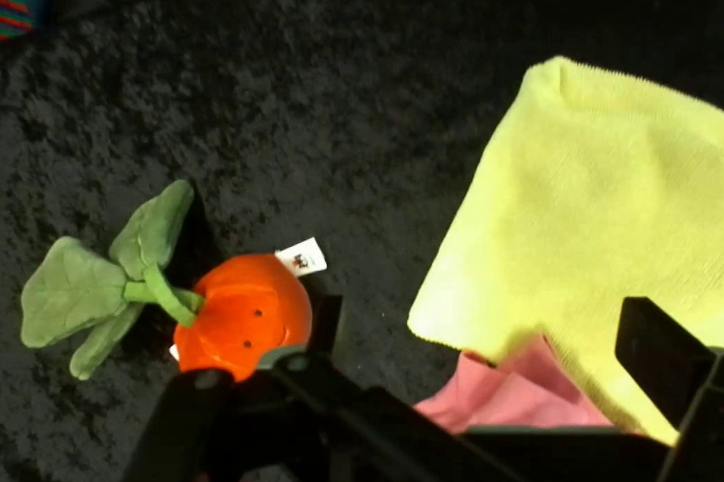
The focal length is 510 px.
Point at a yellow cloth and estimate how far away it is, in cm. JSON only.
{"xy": [633, 201], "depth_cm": 26.0}
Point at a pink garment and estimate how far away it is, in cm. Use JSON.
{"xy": [522, 392], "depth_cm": 27.5}
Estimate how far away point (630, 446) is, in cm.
9.2
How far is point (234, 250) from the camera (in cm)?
33.0
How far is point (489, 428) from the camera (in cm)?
10.0
